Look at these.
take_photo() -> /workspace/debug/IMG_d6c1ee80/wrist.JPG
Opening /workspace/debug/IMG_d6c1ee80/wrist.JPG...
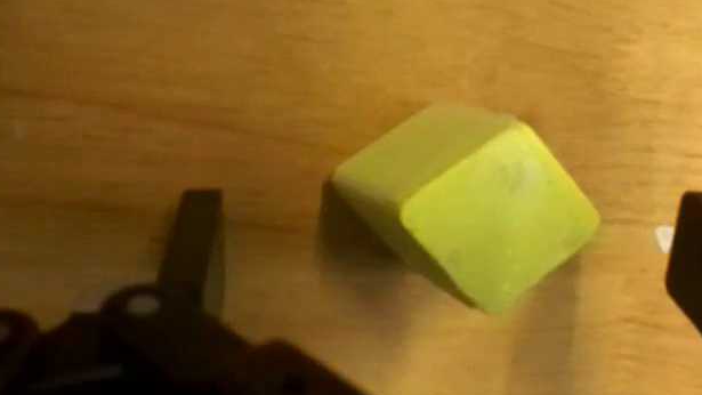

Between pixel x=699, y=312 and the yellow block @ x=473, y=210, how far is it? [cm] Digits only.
5.0
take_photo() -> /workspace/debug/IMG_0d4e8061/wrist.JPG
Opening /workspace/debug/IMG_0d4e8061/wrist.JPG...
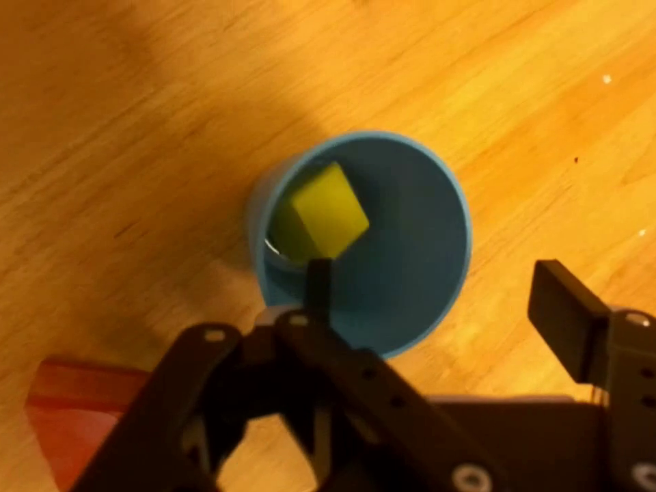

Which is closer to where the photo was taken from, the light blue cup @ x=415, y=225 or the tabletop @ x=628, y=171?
light blue cup
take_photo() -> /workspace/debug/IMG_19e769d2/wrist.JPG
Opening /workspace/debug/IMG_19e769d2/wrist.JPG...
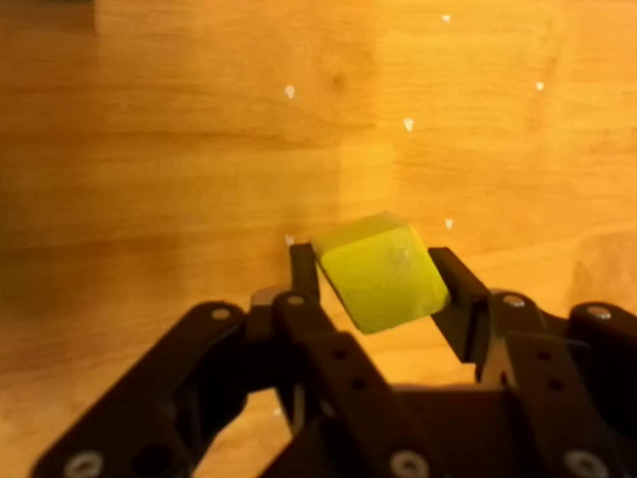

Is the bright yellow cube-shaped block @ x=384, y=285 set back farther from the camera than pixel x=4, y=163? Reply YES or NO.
NO
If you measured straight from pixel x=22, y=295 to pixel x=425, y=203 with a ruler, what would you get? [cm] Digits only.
20.2
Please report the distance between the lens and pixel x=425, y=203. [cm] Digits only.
27.2
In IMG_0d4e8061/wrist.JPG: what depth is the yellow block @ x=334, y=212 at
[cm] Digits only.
20.2
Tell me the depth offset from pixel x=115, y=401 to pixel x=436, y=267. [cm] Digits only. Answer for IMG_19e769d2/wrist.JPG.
7.6
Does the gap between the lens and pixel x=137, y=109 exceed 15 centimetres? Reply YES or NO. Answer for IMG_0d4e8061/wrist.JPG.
YES
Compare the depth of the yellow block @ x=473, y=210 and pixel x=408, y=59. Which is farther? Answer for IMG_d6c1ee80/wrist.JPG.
pixel x=408, y=59
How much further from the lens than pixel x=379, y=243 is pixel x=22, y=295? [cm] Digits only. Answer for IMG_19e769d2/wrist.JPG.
4.7
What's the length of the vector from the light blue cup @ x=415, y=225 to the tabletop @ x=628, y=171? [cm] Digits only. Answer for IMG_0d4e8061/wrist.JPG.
17.0
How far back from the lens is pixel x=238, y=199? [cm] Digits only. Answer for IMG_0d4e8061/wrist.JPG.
21.6
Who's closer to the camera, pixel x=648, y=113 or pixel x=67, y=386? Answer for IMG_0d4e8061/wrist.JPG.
pixel x=67, y=386
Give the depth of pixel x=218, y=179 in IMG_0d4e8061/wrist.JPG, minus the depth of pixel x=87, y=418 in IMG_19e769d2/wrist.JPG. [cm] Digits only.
12.9
